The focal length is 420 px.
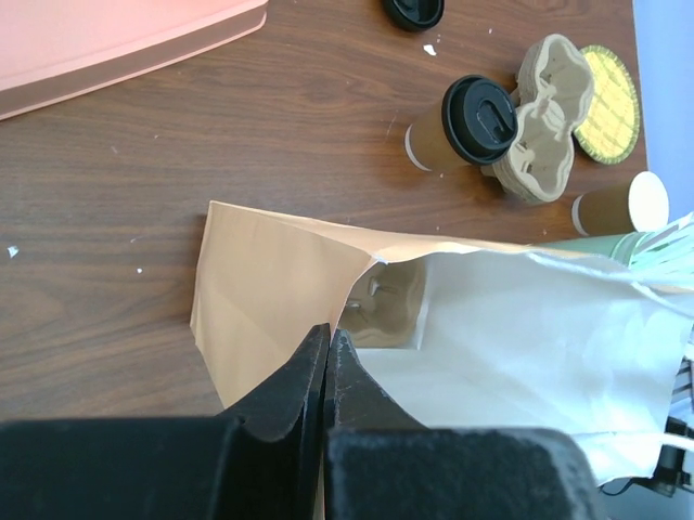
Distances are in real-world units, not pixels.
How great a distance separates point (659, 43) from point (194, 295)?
35.36 inches

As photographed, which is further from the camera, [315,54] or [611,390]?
[315,54]

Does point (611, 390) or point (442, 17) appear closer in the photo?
point (611, 390)

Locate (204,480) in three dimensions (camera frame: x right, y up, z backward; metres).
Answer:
(-0.013, -0.018, -0.035)

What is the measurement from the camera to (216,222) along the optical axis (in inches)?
12.65

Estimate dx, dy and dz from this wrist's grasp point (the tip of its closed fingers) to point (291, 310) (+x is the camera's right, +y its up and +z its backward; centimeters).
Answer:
(-1.9, 0.4, -3.2)

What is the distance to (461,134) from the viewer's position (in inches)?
15.84

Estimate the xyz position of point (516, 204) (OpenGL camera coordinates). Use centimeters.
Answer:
(21.9, 8.0, -56.8)

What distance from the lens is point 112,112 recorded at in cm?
35.3

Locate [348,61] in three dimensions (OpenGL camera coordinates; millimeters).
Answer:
(-6, 221, -459)

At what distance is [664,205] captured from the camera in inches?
22.29

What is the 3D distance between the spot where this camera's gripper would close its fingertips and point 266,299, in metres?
0.068

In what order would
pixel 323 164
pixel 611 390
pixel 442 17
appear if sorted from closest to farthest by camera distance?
pixel 611 390 → pixel 323 164 → pixel 442 17

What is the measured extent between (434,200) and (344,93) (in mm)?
160

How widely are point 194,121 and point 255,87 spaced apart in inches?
2.79

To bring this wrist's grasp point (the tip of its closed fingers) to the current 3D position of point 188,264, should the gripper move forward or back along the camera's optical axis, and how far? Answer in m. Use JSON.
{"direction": "forward", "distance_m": 0.227}

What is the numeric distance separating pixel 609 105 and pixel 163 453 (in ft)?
2.623

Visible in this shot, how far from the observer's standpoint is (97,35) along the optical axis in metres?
0.339

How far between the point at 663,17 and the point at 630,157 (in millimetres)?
282

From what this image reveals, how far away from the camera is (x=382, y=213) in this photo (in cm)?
47.1

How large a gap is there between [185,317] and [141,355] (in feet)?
0.153

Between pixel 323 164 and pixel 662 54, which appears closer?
pixel 323 164

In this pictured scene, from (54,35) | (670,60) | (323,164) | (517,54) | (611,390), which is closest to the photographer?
(611,390)

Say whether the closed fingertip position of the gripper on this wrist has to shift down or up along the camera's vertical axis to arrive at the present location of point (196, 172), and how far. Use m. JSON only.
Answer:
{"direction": "up", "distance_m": 0.107}

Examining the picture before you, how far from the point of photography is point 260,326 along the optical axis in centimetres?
20.6

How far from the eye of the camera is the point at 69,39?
0.330 m

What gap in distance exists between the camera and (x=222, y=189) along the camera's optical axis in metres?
0.393
